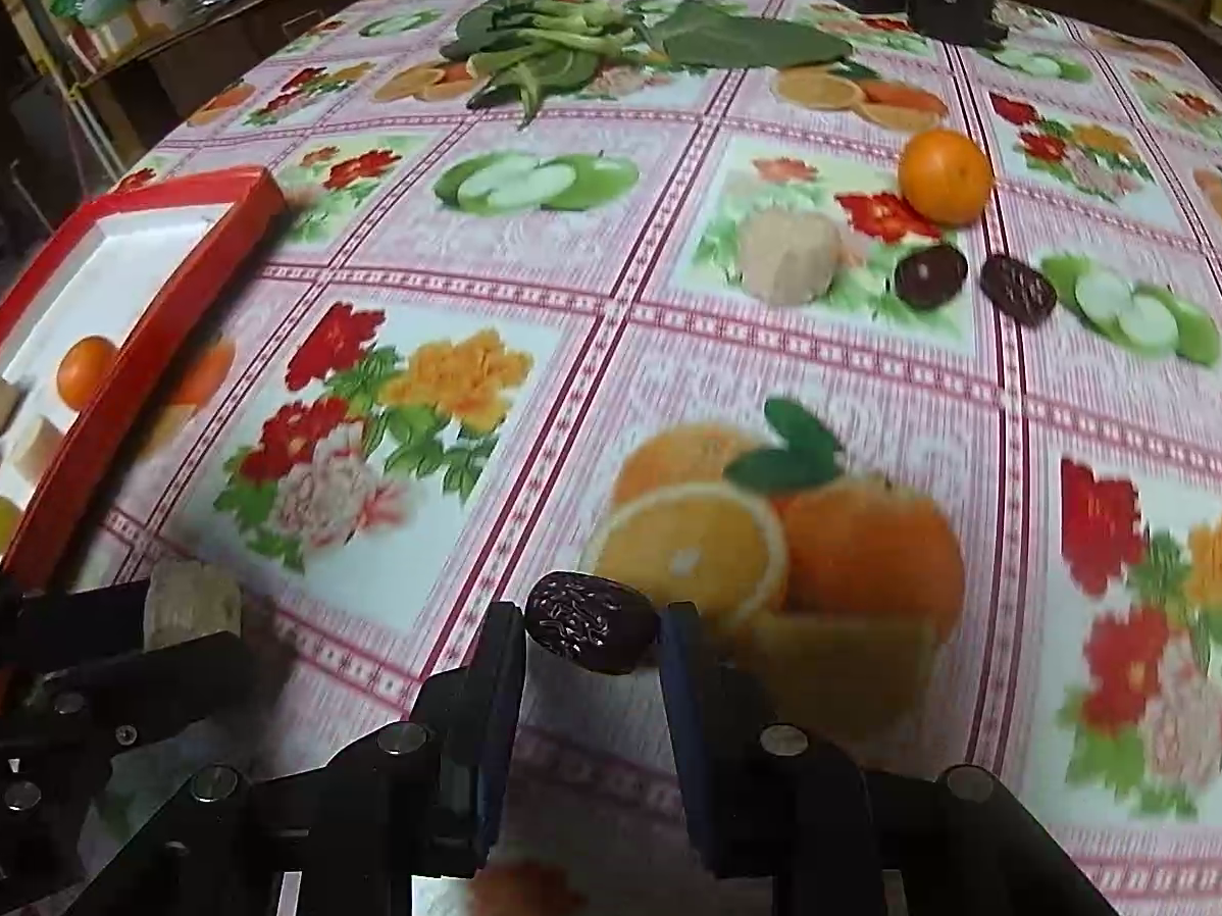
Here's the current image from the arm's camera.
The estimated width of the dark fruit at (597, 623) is 1.7 centimeters.
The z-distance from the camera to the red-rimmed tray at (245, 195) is 22.0 centimeters.
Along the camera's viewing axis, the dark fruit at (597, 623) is 11.3 centimeters out.
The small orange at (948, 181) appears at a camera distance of 17.0 centimeters.
